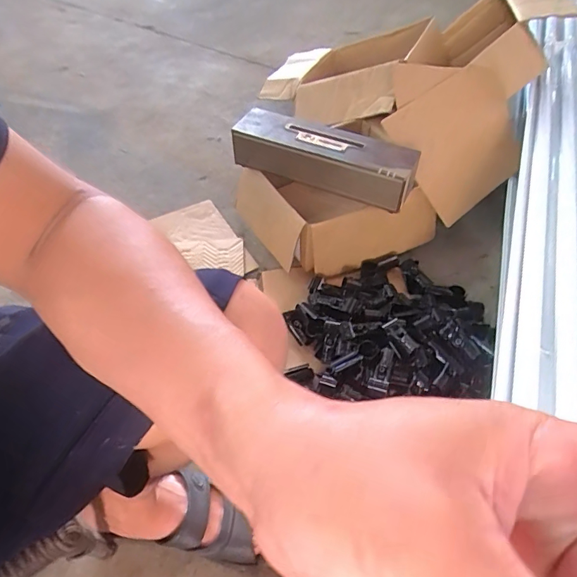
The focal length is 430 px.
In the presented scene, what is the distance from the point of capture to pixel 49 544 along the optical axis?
450 millimetres

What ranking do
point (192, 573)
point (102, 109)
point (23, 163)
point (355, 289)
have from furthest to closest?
point (102, 109), point (355, 289), point (192, 573), point (23, 163)

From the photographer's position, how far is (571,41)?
4.274ft

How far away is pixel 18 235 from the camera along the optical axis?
28.3cm

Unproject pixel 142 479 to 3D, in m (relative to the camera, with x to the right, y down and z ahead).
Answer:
(-0.127, 0.166, 0.376)

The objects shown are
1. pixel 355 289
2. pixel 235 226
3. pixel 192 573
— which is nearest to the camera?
pixel 192 573

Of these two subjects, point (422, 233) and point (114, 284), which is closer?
point (114, 284)

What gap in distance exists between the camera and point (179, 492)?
1.989ft

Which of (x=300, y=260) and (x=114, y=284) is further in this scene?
(x=300, y=260)

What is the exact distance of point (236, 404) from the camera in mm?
159

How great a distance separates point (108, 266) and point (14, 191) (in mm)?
79

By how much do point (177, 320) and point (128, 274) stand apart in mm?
57

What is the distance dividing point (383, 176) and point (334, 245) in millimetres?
170

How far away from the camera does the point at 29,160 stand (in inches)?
11.40

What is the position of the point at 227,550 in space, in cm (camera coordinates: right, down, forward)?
(-8.2, 35.4, 58.4)

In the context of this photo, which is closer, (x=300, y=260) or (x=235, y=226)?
(x=300, y=260)

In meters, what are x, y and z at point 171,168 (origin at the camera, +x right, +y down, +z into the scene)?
(-0.354, -0.361, 1.306)

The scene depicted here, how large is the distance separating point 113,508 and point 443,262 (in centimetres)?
79.3

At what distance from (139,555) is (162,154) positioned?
1.105 meters

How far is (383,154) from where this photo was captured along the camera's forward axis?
0.891m

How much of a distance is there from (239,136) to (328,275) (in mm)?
375

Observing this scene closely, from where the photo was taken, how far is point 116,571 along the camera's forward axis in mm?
606

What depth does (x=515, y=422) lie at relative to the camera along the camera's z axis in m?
0.134
